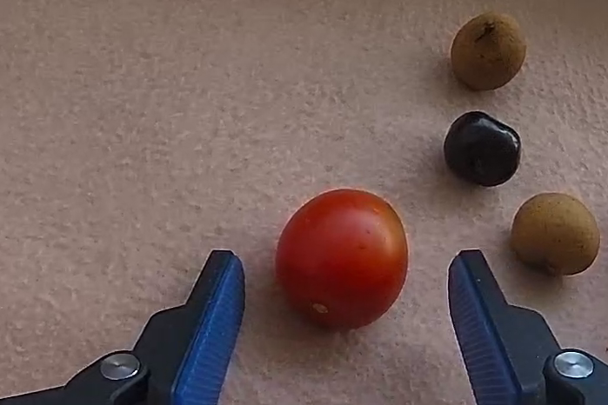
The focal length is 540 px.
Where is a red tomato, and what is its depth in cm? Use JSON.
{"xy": [340, 252], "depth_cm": 11.0}
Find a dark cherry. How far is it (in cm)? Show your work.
Pixel: (480, 146)
Endpoints: (467, 180), (497, 120)
Span in the image = √((497 - 467)² + (180 - 120)²) = 67 px
True span ≈ 2.1 cm
Distance = focal length · true span / span in the image = 540 · 2.1 / 67 = 16.9 cm
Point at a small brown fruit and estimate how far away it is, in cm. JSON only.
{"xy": [553, 229], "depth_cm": 14.3}
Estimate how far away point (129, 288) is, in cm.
11.3
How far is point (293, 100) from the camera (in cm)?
16.5
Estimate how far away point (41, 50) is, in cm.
14.6
